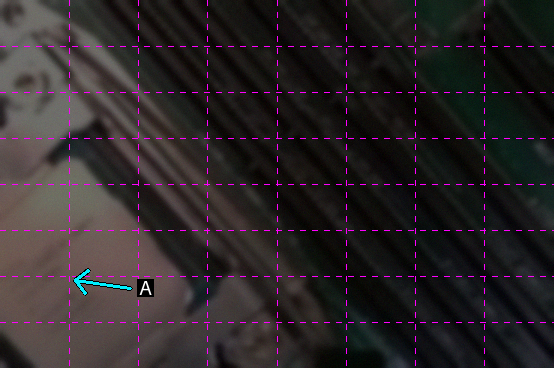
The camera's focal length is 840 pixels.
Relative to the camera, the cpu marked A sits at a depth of 6.8 inches.
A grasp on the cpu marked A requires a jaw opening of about 1.6 inches.
